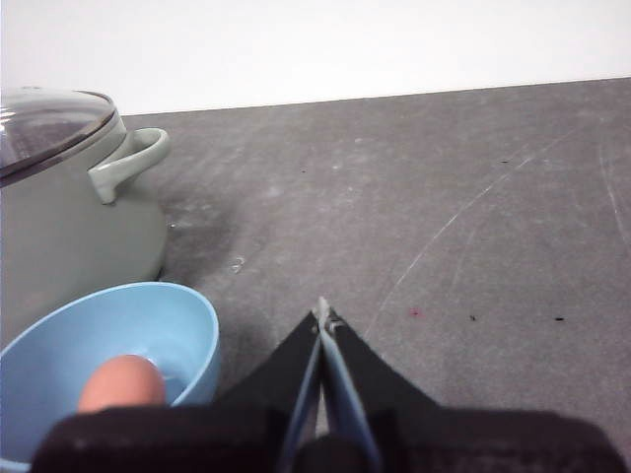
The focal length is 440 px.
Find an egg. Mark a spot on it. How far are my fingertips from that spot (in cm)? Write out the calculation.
Where the fingertips would meet: pixel (322, 320), depth ≈ 13.4 cm
Egg: pixel (128, 379), depth ≈ 23.6 cm
Ahead = object depth - fingertip depth = 23.6 - 13.4 = 10.2 cm
Right of the fingertips ≈ -10.3 cm
Down from the fingertips ≈ 5.1 cm
Distance = sqrt(ahead^2 + right^2 + down^2) = sqrt(10.2^2 + (-10.3)^2 + 5.1^2) = 15.4 cm
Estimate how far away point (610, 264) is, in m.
0.323
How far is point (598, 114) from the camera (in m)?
0.555
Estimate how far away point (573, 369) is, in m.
0.254
